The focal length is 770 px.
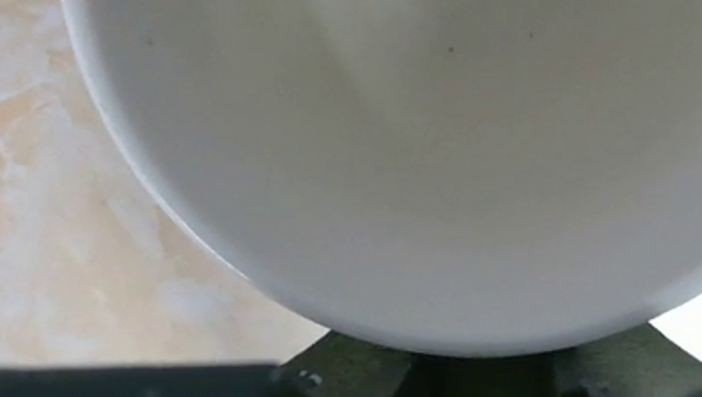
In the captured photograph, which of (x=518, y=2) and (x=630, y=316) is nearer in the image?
(x=630, y=316)

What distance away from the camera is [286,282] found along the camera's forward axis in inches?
3.30

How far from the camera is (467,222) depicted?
91 mm

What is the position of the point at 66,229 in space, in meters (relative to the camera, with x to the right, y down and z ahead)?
(-0.070, 0.007, 0.210)

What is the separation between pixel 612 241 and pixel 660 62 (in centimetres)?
2.5

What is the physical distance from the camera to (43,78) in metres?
0.20

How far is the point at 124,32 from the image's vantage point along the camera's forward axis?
0.283 feet

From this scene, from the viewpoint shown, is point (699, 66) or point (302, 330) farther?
point (302, 330)

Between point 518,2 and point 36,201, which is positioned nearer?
point 518,2

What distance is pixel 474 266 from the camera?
8.6 centimetres

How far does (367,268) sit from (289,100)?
0.03 metres

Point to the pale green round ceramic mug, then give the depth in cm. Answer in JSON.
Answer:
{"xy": [479, 31], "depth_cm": 11.2}

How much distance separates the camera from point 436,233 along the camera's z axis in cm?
9.0

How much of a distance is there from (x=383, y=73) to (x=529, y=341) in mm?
45

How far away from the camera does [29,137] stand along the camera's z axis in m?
0.20

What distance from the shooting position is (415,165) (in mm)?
98

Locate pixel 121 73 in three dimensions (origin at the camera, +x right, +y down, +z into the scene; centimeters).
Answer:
(-2.4, -1.3, 8.5)

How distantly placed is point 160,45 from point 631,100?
56mm
